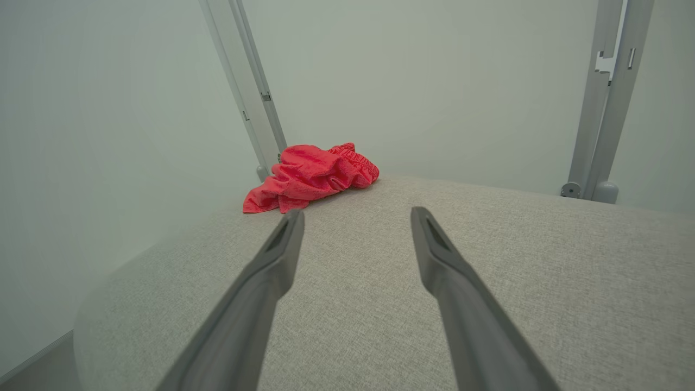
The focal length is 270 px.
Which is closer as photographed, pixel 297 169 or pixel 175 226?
pixel 297 169

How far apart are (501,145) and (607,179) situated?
220mm

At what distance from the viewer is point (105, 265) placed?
2.465ft

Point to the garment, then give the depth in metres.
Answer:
(313, 177), 0.419 metres

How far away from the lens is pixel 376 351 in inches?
8.27

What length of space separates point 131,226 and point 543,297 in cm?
99.0

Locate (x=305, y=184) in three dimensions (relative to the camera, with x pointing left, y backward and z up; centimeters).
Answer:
(6.4, -41.9, 1.5)

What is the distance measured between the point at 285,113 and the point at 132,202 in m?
0.60

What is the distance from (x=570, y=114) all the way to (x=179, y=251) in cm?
77.2

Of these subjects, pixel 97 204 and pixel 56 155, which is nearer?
pixel 56 155

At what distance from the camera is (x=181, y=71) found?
82.7 cm

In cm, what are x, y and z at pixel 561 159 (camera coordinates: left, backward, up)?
(-47.3, -57.9, 7.5)

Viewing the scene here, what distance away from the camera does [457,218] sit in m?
0.34

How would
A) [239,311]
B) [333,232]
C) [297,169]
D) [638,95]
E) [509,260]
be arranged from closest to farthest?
[239,311] → [509,260] → [333,232] → [297,169] → [638,95]

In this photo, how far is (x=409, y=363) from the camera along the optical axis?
19.6 cm

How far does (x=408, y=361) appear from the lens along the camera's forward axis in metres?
0.20

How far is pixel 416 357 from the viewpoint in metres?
0.20

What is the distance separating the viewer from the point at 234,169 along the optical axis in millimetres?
1024
